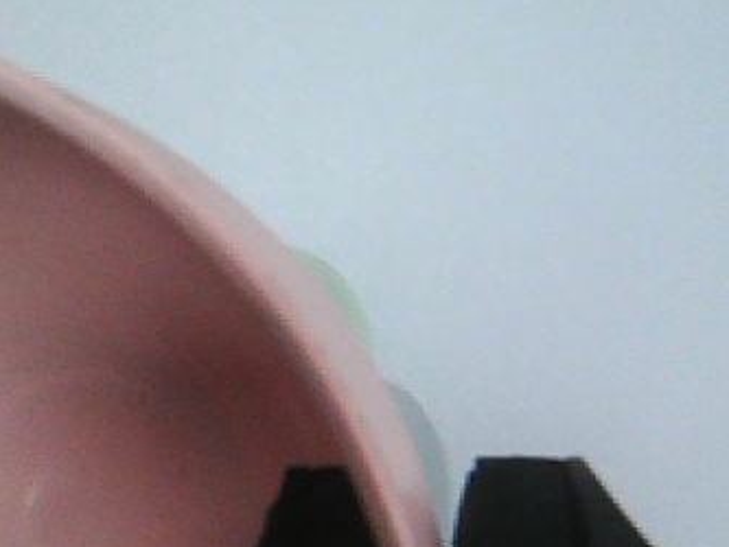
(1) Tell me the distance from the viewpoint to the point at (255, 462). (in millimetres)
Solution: The z-distance from the camera to the point at (255, 462) is 151mm.
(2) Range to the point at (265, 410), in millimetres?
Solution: Looking through the camera, the point at (265, 410) is about 147mm away.
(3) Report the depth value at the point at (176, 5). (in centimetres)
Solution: The depth of the point at (176, 5) is 55.0cm.
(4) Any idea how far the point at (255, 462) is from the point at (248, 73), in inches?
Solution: A string stretched from the point at (255, 462) to the point at (248, 73) would measure 15.0in.
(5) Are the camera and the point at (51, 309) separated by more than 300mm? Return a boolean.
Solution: False
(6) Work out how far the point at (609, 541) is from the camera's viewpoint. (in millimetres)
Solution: Relative to the camera, the point at (609, 541) sits at a depth of 95mm.
